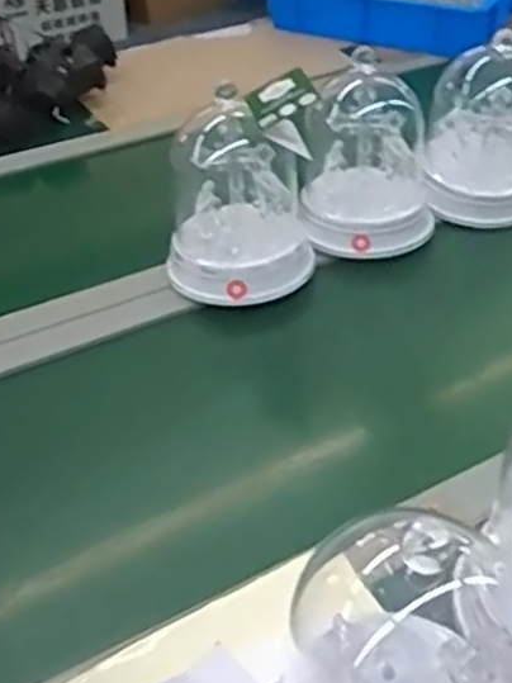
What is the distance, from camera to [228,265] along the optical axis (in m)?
0.86

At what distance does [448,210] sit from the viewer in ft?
3.21

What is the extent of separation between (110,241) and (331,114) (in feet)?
1.56

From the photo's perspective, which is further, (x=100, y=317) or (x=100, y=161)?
(x=100, y=161)

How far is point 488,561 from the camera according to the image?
1.575 ft

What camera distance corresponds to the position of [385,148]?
94.7 cm

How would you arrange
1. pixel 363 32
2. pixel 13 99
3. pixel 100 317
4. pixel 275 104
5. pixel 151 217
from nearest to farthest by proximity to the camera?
1. pixel 275 104
2. pixel 100 317
3. pixel 13 99
4. pixel 151 217
5. pixel 363 32

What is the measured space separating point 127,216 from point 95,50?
10.40 inches

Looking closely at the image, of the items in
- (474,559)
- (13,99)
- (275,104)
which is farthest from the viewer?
(13,99)

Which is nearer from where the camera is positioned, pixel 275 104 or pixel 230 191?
pixel 275 104

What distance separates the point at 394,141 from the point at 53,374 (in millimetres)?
441

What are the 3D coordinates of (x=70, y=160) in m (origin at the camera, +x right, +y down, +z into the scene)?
(-0.260, -0.256, 1.169)

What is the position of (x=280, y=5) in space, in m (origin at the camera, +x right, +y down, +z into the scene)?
(0.045, -0.607, 1.472)

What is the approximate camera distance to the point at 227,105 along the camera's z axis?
81.7 centimetres

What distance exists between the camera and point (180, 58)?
57.46 inches

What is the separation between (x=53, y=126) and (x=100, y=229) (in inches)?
6.67

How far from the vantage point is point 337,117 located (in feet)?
3.03

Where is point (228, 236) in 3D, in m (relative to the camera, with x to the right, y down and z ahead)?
(-0.028, -0.110, 0.864)

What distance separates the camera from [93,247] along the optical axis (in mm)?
1270

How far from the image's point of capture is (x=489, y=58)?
3.010ft

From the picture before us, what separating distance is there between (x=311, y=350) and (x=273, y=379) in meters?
0.05

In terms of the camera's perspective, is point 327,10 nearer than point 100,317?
No

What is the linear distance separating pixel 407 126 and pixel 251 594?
0.54m
